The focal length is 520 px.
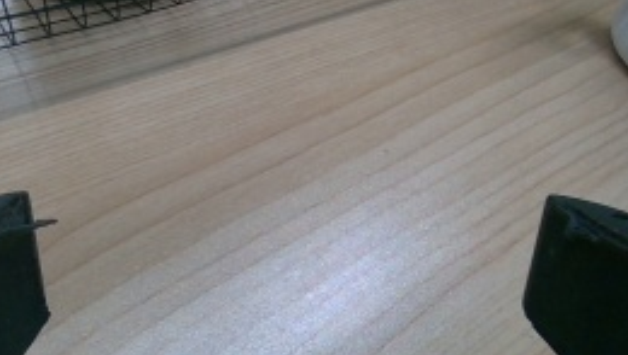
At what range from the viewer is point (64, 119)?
0.165 metres

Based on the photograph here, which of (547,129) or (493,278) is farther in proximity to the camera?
(547,129)

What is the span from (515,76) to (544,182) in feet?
0.188

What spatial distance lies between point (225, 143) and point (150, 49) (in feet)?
0.184

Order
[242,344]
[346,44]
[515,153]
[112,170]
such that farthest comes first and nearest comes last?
[346,44] > [515,153] > [112,170] > [242,344]

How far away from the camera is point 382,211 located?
0.539 ft

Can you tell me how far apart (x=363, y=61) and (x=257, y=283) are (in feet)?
0.361

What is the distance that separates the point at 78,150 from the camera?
158 millimetres

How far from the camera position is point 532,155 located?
0.194 m

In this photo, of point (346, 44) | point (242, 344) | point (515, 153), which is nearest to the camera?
point (242, 344)

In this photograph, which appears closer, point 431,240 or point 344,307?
point 344,307

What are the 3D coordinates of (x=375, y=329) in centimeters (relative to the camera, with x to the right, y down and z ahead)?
(1.6, 4.0, 13.7)

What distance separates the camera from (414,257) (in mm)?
155

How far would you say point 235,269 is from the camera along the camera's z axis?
140mm

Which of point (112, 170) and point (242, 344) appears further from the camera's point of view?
point (112, 170)

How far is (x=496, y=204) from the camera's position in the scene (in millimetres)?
175

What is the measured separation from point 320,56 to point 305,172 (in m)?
0.062

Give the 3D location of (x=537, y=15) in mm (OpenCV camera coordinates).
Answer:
(101, -73, 260)

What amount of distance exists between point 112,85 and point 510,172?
0.140 metres

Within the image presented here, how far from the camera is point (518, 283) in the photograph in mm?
155

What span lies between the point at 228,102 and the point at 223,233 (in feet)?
0.184

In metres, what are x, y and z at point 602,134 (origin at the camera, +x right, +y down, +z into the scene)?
(0.106, -0.015, 0.209)

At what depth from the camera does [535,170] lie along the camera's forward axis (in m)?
0.189
